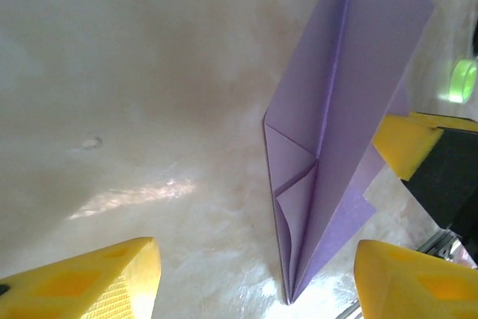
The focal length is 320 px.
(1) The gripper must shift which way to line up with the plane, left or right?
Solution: right
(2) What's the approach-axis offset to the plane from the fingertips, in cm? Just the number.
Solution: 8.8
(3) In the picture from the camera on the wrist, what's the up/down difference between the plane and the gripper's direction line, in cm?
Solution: 0.2 up
